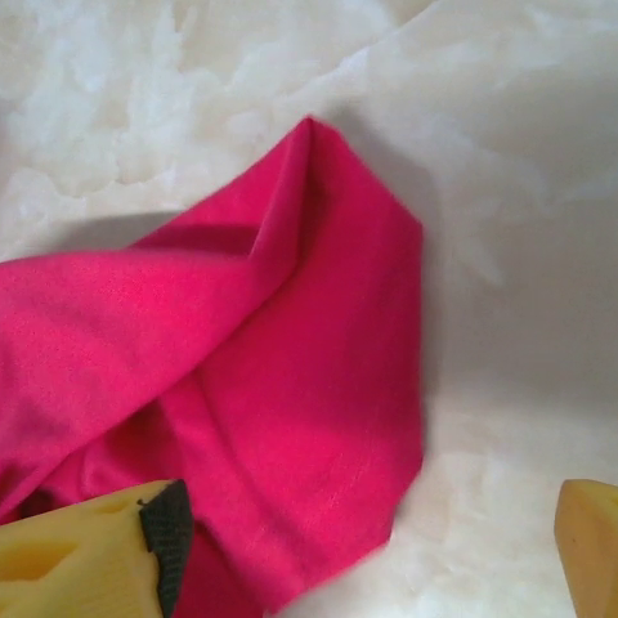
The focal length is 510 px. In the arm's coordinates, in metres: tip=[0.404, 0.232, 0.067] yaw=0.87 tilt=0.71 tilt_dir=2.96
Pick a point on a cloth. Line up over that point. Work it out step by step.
Cloth: pixel (233, 354)
Spot straight below the gripper: (446, 466)
Offset right in the picture ~ -0.063 m
Offset up in the picture ~ 0.033 m
Picture right, in the arm's axes = (cos(yaw), sin(yaw)) = (cos(0.87), sin(0.87)) = (0.645, 0.764)
Picture up, in the arm's axes = (-sin(yaw), cos(yaw)) = (-0.764, 0.645)
Move = offset right * picture right + offset up * picture up = -0.063 * (0.645, 0.764) + 0.033 * (-0.764, 0.645) = (-0.066, -0.027) m
Goal = tip + move = (0.404, 0.232) + (-0.066, -0.027) = (0.338, 0.205) m
Distance to move = sqrt((-0.066)**2 + (-0.027)**2) = 0.071 m
Lined up before the move (within 0.02 m)? 0.071 >= 0.02, so no
